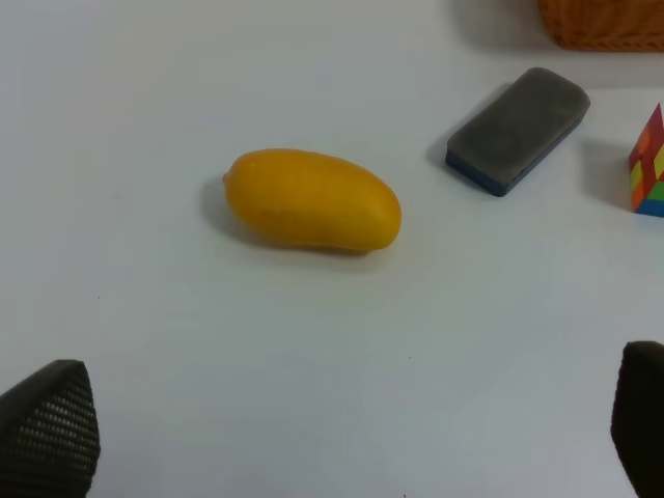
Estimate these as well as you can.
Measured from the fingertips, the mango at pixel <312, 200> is 18 centimeters away.
